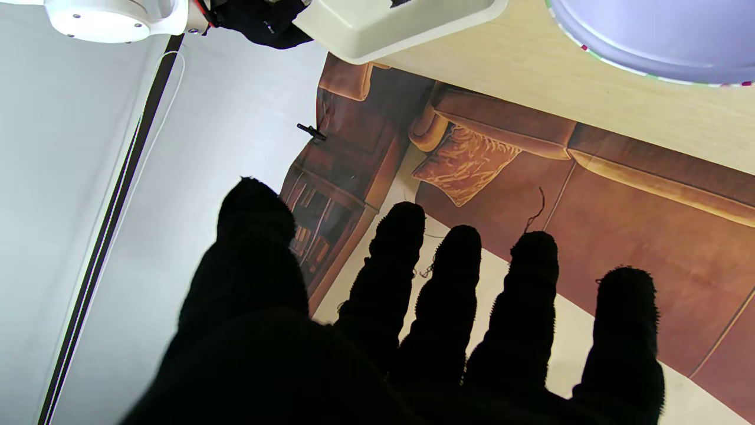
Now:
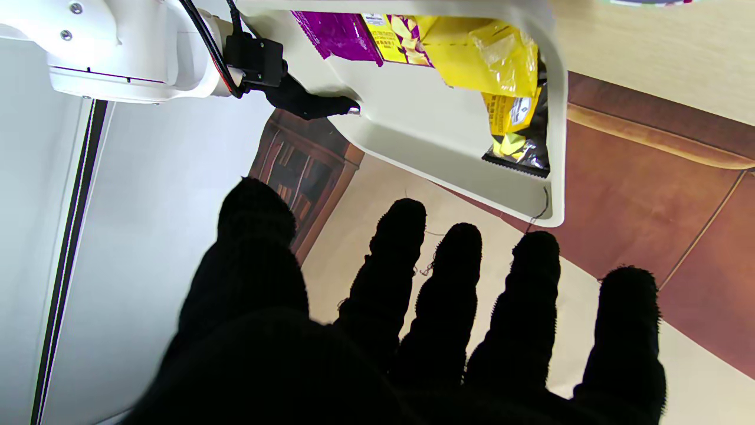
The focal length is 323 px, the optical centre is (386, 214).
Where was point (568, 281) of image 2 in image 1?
hidden
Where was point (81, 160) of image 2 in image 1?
[113, 198]
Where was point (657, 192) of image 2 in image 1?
[694, 249]
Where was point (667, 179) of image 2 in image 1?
[703, 236]
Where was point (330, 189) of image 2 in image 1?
[349, 232]
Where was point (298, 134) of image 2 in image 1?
[321, 178]
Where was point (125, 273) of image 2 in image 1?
[141, 309]
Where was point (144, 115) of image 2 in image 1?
[176, 157]
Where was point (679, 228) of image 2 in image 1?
[721, 289]
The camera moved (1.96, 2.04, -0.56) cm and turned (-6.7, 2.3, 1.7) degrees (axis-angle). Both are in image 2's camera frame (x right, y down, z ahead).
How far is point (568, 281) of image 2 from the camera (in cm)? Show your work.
In image 1: hidden, so can't triangulate
Estimated depth ≈ 66.8 cm
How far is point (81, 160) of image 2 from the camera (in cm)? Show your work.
In image 1: (113, 198)
Lens distortion: small
Without the rotation = (113, 198) rotated by (6.7, -2.3, -1.7) degrees = (86, 167)
Disparity in y = 167 − 160 = 7 px, too small to triangulate
Estimated depth ≈ 79.3 cm
